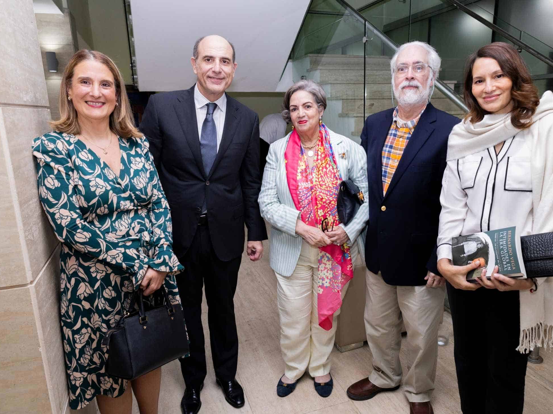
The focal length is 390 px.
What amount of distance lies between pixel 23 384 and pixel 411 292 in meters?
1.58

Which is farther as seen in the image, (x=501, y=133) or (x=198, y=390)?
(x=198, y=390)

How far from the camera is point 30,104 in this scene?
1.41 meters

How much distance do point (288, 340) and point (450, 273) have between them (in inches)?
41.9

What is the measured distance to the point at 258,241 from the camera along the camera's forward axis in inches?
84.4

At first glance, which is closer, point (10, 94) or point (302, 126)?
point (10, 94)

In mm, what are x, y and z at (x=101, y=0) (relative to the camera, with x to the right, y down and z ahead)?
(-2539, -3008, 5755)

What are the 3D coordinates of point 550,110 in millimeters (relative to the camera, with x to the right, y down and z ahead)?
(902, -319, 1250)

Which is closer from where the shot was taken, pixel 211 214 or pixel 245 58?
pixel 211 214

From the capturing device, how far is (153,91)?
5666 millimetres

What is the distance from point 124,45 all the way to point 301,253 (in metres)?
5.06

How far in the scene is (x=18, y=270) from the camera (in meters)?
1.25

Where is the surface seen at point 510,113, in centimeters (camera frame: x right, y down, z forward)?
(81, -33, 132)

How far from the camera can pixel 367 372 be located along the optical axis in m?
2.33

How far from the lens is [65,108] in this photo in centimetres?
146

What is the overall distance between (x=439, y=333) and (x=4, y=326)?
2482mm

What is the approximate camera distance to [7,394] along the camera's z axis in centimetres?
129

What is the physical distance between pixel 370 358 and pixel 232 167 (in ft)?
4.99

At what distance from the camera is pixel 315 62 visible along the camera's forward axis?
4.11m

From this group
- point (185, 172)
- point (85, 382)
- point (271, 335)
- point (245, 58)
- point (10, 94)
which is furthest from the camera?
point (245, 58)

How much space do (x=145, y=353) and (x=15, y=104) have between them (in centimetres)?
96

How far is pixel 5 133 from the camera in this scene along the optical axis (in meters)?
1.16

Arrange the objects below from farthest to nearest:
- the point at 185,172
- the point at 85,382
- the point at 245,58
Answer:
the point at 245,58 → the point at 185,172 → the point at 85,382
